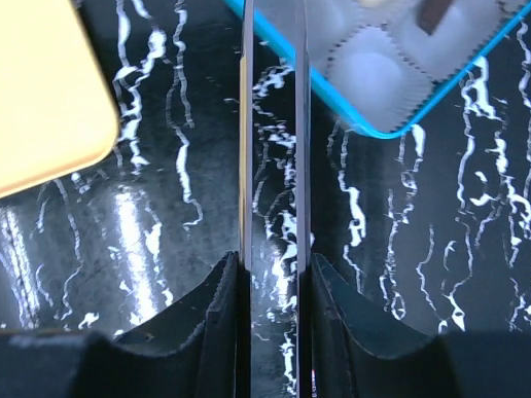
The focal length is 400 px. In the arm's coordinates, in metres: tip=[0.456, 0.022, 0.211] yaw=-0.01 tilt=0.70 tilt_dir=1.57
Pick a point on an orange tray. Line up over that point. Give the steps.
Orange tray: pixel (7, 81)
Spot straight below the gripper: (278, 193)
Gap right in the picture ≈ -0.218 m
Gap up in the picture ≈ 0.094 m
Picture right, in the arm's axes = (cos(yaw), sin(yaw)) = (cos(-0.01), sin(-0.01)) = (1.000, -0.010)
Picture up, in the arm's axes = (-sin(yaw), cos(yaw)) = (0.010, 1.000)
Move = gap right * picture right + gap up * picture up = -0.218 * (1.000, -0.010) + 0.094 * (0.010, 1.000) = (-0.217, 0.096) m
Goal = tip + move = (0.456, 0.022) + (-0.217, 0.096) = (0.239, 0.118) m
Distance to move = sqrt((-0.217)^2 + 0.096^2) = 0.237 m
Lined up already (within 0.02 m)? 0.237 >= 0.02, so no
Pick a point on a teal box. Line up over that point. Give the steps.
Teal box: pixel (388, 128)
Spot straight below the gripper: (278, 193)
Gap right in the picture ≈ 0.084 m
Gap up in the picture ≈ 0.053 m
Picture right, in the arm's axes = (cos(yaw), sin(yaw)) = (cos(-0.01), sin(-0.01)) = (1.000, -0.010)
Picture up, in the arm's axes = (-sin(yaw), cos(yaw)) = (0.010, 1.000)
Move = gap right * picture right + gap up * picture up = 0.084 * (1.000, -0.010) + 0.053 * (0.010, 1.000) = (0.085, 0.052) m
Goal = tip + move = (0.456, 0.022) + (0.085, 0.052) = (0.541, 0.074) m
Distance to move = sqrt(0.085^2 + 0.052^2) = 0.100 m
Lined up already (within 0.02 m)? 0.100 >= 0.02, so no
